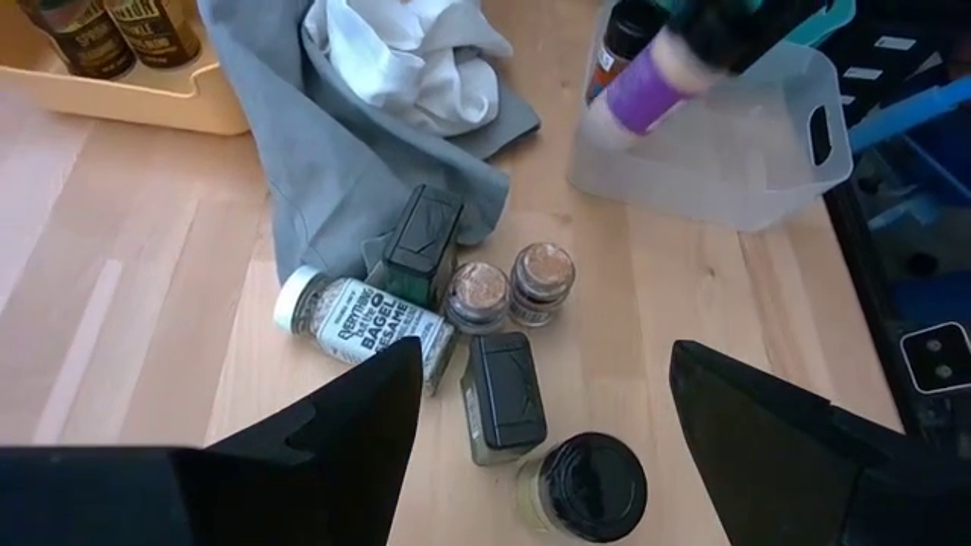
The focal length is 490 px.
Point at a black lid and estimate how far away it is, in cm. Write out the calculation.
Pixel: (592, 469)
Edge pixels: (551, 503), (643, 472)
Size in pixels = sqrt((643 - 551)^2 + (503 - 472)^2) = 97 px
True size: about 4.3 cm
Distance from the camera = focal length * true size / size in pixels = 490 * 4.3 / 97 = 21.7 cm
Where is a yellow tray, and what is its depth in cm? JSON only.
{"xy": [184, 99], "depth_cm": 34.0}
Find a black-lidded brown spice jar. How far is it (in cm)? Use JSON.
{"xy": [140, 21], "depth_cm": 37.1}
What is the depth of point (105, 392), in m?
0.299
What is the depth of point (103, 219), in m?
0.347
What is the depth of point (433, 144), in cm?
31.8
